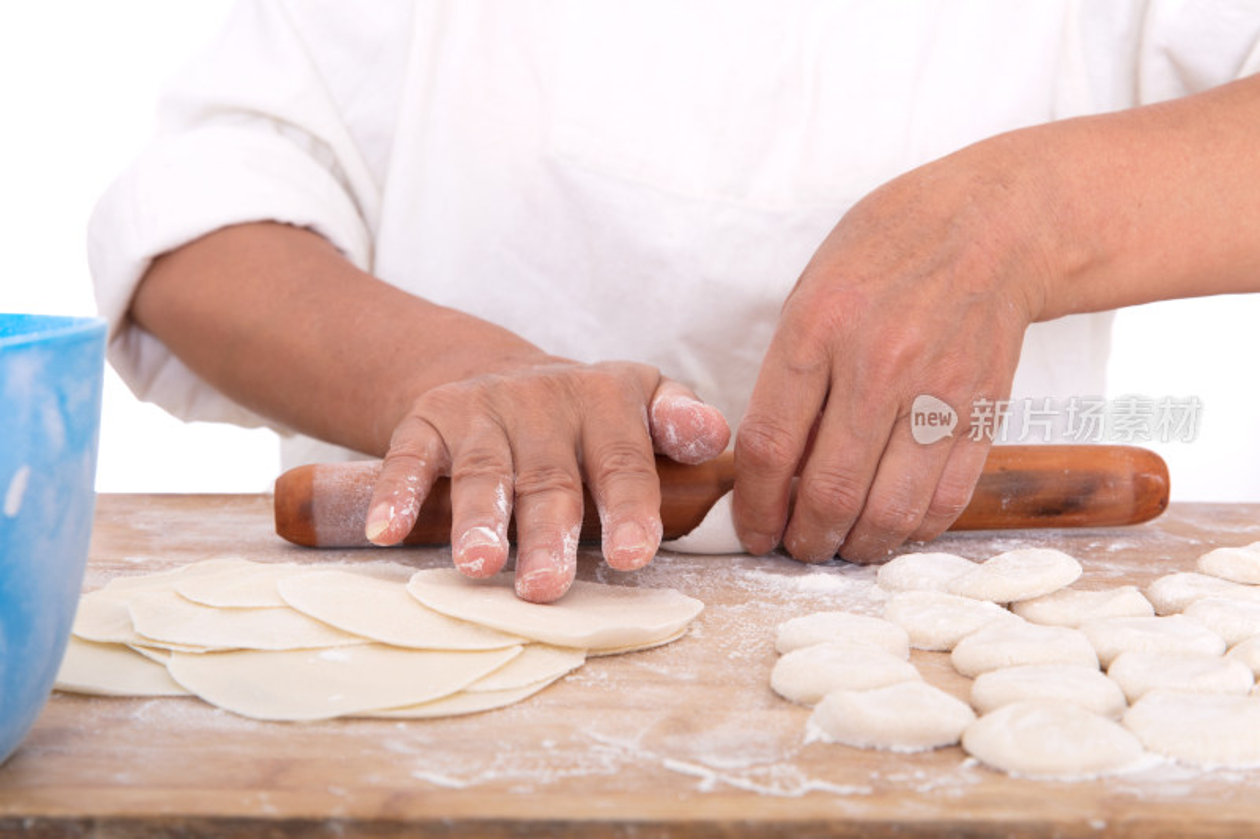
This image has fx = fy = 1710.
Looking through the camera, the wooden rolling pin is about 64.0 cm away.
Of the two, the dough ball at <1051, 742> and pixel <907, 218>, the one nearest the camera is the dough ball at <1051, 742>.
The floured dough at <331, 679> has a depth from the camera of 49.6 cm.
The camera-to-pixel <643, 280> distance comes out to 79.9 cm.
